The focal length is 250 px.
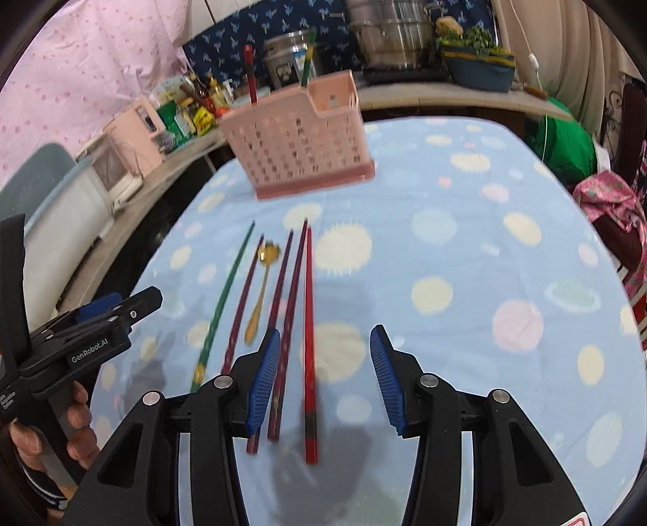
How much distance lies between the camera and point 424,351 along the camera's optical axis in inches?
6.61

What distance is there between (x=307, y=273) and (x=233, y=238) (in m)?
0.15

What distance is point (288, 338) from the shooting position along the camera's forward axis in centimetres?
20.8

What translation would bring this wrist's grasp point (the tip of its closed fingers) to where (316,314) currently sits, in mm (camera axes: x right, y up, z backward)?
(-9, -1, -87)

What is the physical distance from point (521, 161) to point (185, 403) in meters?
0.46

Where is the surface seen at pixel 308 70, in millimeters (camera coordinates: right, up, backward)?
(-18, 223, -210)

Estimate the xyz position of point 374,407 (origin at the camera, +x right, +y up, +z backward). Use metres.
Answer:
(0.034, -0.094, -0.154)

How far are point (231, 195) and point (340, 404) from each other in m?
0.39

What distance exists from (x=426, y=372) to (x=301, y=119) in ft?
0.96

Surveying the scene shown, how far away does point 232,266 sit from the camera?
0.29 meters

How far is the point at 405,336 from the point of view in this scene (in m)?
0.18

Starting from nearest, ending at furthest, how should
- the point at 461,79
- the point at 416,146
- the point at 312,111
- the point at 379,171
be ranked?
the point at 312,111
the point at 379,171
the point at 416,146
the point at 461,79

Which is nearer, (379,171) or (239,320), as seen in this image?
(239,320)

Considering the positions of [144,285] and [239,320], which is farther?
[144,285]

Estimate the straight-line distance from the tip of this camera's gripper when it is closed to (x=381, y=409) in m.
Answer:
0.07

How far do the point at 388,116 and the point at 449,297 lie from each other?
54.5cm

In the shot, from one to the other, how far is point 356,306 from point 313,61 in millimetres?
880

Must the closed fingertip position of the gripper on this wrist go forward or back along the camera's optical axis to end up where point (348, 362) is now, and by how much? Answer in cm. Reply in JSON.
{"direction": "forward", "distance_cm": 5.2}

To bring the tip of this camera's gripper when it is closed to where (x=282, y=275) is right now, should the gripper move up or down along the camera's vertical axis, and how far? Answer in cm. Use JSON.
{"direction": "up", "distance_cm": 3.3}

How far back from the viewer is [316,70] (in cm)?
67.4

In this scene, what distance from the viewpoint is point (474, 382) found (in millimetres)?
140

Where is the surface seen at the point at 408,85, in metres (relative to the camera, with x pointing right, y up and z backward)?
(0.247, 0.550, -0.562)

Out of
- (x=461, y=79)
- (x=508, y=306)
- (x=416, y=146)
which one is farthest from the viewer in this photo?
(x=461, y=79)

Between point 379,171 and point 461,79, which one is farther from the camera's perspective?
point 461,79

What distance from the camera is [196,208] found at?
444 mm

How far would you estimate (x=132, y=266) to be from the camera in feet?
2.02

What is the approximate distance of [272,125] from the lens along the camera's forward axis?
0.882ft
